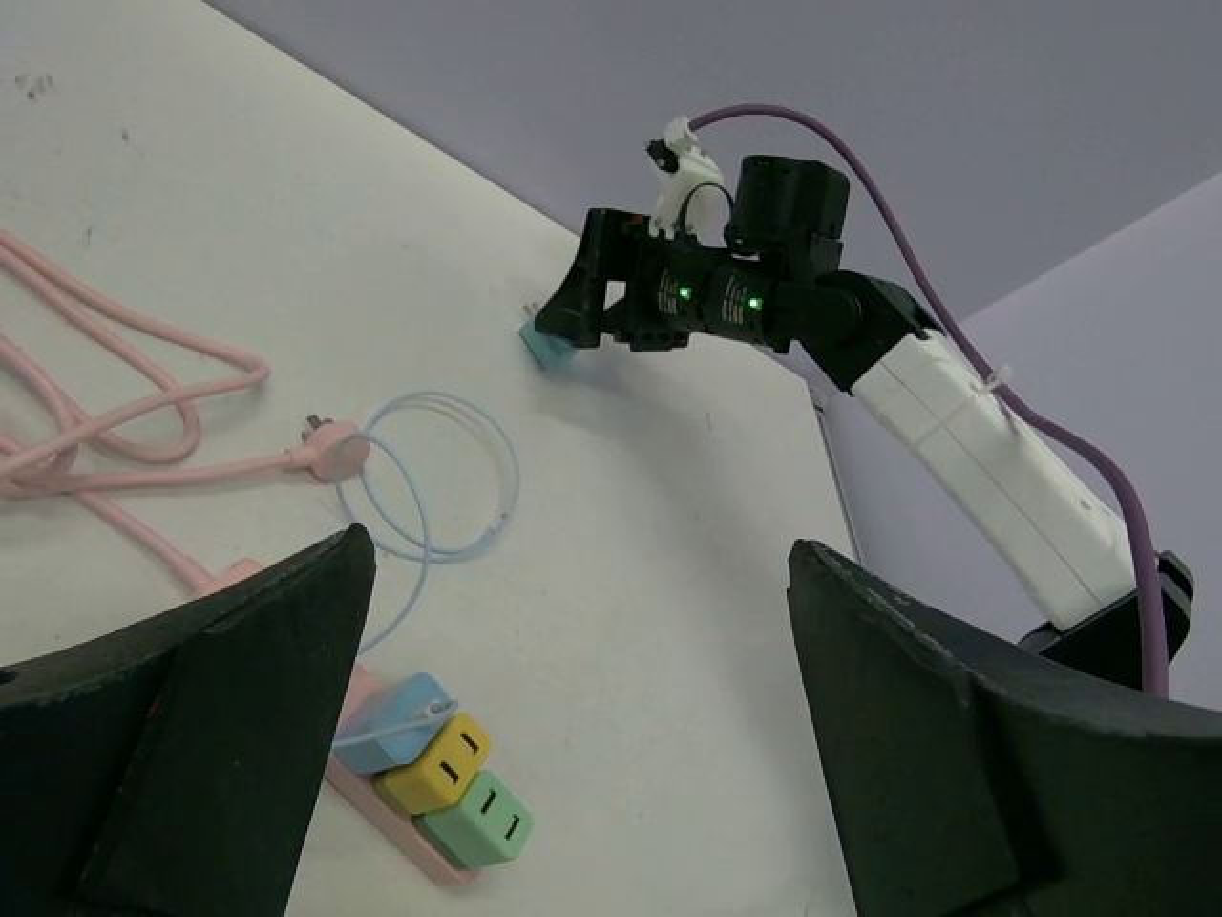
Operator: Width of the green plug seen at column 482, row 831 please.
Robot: approximately 0.045 meters
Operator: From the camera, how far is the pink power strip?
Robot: approximately 0.381 meters
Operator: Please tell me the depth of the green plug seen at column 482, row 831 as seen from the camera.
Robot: approximately 0.348 meters
